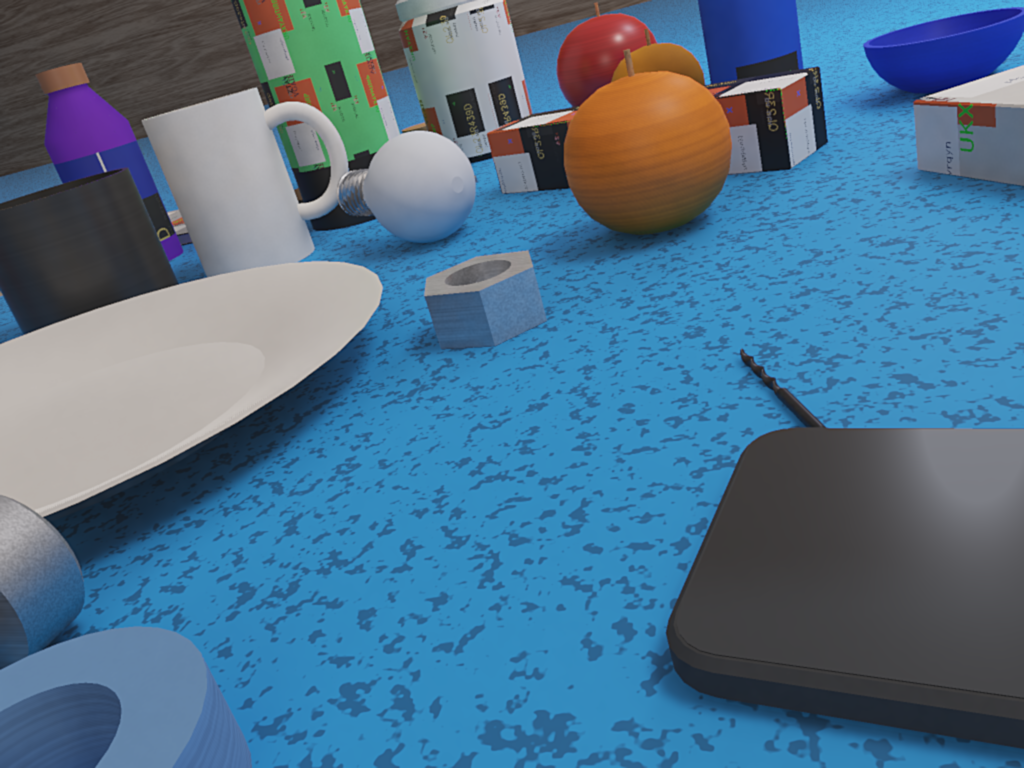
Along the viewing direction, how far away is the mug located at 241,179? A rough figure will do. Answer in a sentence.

Relative to the camera, the mug located at 241,179 sits at a depth of 0.47m.

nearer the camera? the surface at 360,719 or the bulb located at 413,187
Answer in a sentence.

Comparing the surface at 360,719 and the bulb located at 413,187, the smaller distance from the camera belongs to the surface at 360,719.

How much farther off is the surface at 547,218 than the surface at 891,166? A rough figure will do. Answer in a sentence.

Relative to the surface at 891,166, the surface at 547,218 is further back by 0.07m.

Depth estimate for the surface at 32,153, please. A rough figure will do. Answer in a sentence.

The camera sees the surface at 32,153 at a depth of 3.78m.

